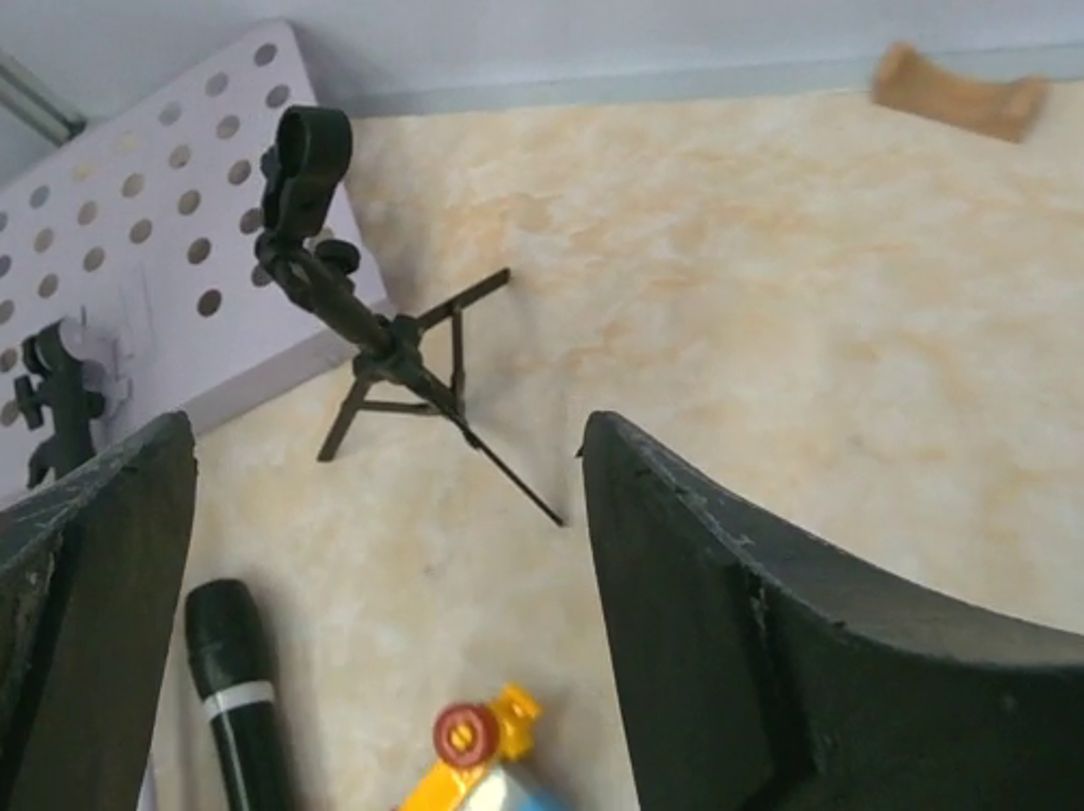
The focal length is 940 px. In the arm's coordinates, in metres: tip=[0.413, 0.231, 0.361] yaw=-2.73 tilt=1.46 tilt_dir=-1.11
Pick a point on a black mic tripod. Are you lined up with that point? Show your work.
Black mic tripod: at (308, 154)
Going straight down, the gripper lands at: (742, 731)
Error right in the image ≈ -0.087 m
Error up in the image ≈ 0.175 m
Image right, in the arm's axes = (cos(yaw), sin(yaw)) = (cos(-2.73), sin(-2.73)) = (-0.916, -0.400)
Image up, in the arm's axes = (-sin(yaw), cos(yaw)) = (0.400, -0.916)
Move = error right × image right + error up × image up = -0.087 × (-0.916, -0.400) + 0.175 × (0.400, -0.916) = (0.150, -0.126) m
Target = tip + move = (0.413, 0.231) + (0.150, -0.126) = (0.563, 0.105) m
Distance to move = √(0.150² + (-0.126)²) = 0.196 m
Lined up (within 0.02 m)? 0.196 ≥ 0.02, so no
